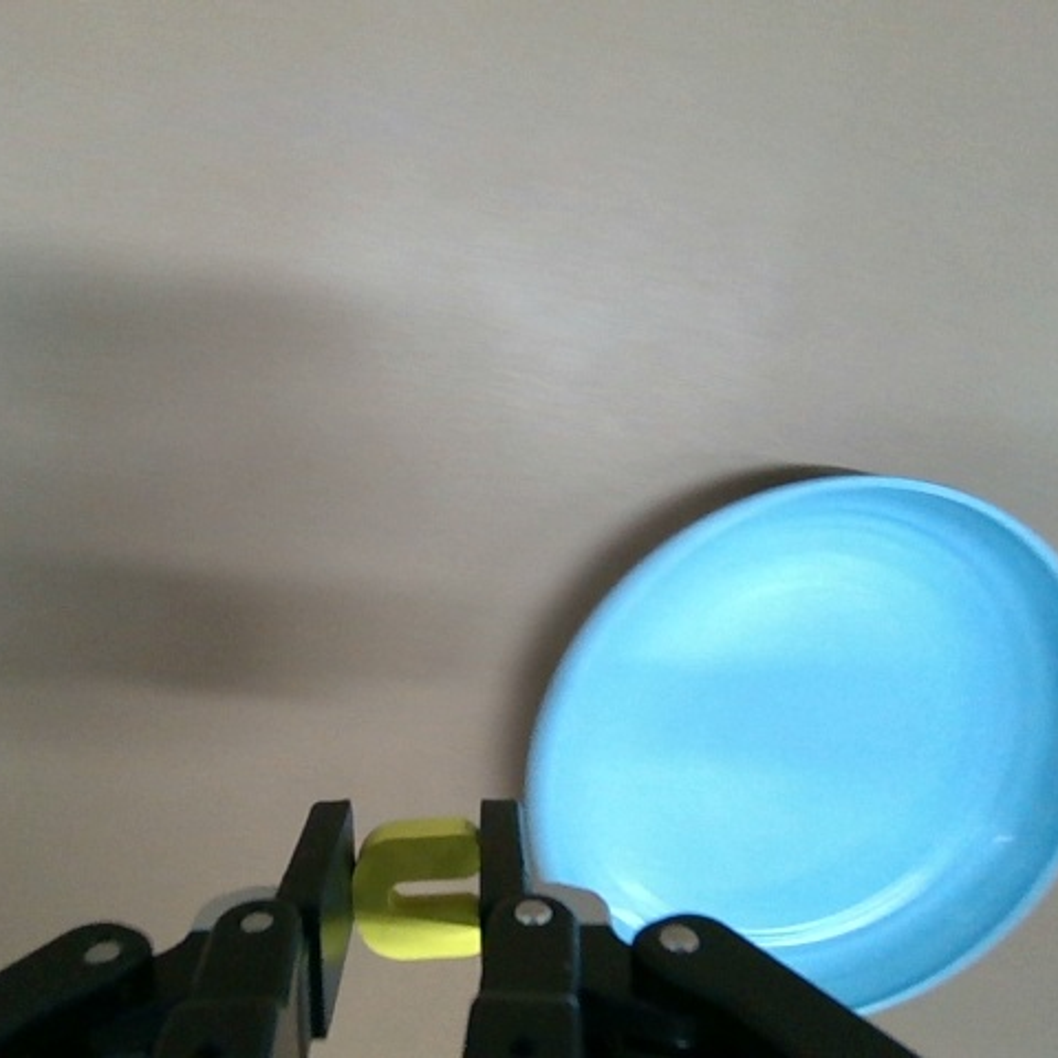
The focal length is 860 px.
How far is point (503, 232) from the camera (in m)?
0.247
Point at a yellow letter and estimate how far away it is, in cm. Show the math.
Position in the image: (415, 891)
Edges: (416, 821), (416, 959)
Size in pixels = 959 - 821 = 138 px
Actual size ≈ 2.4 cm
Depth = focal length * actual size / size in pixels = 860 * 2.4 / 138 = 15.0 cm
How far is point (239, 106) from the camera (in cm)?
23.0
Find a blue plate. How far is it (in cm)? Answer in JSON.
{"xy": [823, 739], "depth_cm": 29.4}
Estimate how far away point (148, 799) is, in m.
0.274
